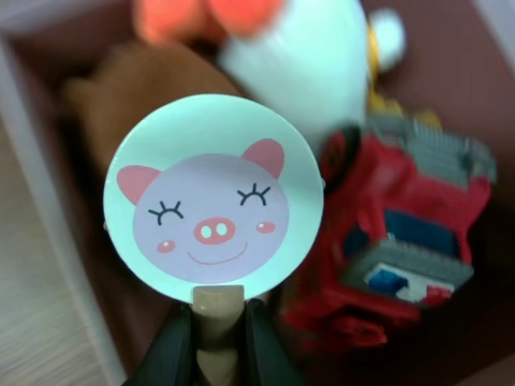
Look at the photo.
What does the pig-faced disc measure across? 0.05 m
